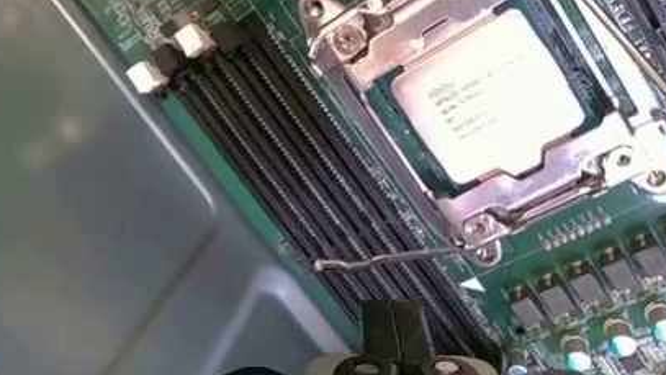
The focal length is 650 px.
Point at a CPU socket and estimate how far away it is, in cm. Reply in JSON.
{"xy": [495, 95], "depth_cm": 17.8}
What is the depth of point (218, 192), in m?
0.22
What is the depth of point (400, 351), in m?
0.12
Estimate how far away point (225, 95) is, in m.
0.20
